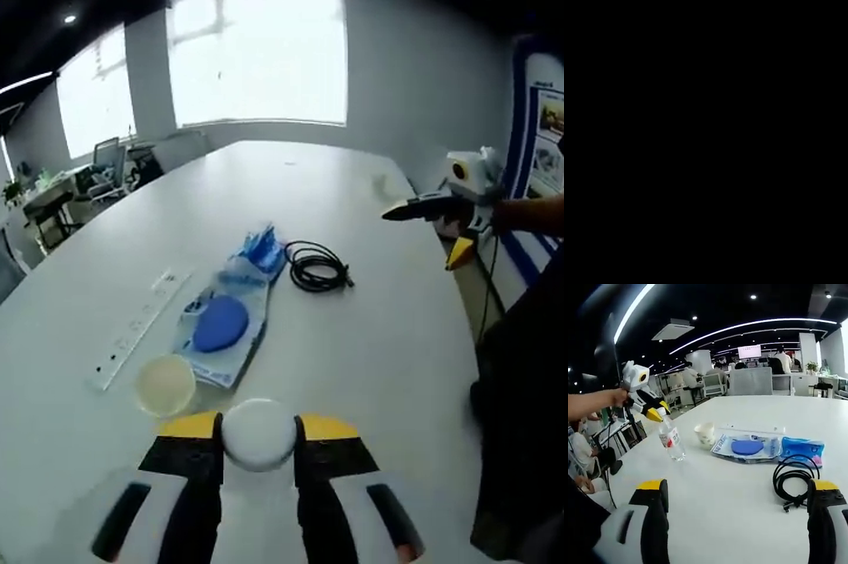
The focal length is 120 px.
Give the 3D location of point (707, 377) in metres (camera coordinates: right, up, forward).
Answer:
(-0.042, 1.138, 2.912)

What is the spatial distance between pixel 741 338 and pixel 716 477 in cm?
633.6

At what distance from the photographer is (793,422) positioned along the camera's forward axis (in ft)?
1.570

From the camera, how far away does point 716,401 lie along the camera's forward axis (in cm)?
112.4

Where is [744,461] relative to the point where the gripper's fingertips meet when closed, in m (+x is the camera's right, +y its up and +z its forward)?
(0.070, -0.059, 0.236)

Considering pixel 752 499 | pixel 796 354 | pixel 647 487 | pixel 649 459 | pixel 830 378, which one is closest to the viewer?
pixel 647 487

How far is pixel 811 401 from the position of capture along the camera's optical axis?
64.1cm

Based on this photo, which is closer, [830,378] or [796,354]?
[830,378]

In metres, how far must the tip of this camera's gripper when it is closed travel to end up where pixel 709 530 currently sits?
0.190

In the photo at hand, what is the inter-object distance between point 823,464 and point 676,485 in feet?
1.480

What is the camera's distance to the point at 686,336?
3887mm

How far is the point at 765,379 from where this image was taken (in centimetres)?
105.3

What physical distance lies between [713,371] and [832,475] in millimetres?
3084

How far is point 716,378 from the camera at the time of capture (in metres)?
2.847

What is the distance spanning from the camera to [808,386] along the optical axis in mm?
2202

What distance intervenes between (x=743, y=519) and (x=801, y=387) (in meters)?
3.247

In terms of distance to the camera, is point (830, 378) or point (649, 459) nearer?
point (649, 459)

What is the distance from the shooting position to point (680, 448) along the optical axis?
0.374m

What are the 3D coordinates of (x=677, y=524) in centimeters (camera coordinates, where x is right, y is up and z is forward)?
(-9.0, -23.5, 21.7)

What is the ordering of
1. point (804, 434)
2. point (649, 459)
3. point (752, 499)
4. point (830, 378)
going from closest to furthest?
point (752, 499)
point (804, 434)
point (649, 459)
point (830, 378)

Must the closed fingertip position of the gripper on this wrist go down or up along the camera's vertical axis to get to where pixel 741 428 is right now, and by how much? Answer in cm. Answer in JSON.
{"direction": "up", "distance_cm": 3.8}

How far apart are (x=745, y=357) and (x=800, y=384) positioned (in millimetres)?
1625

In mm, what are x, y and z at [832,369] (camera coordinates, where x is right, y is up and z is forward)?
(4231, 2081, 2371)

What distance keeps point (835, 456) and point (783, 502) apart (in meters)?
0.244

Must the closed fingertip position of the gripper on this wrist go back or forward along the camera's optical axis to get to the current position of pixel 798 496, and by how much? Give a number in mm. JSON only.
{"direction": "forward", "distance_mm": 53}

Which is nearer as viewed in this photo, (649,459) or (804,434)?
(804,434)

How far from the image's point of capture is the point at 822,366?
3.005 meters
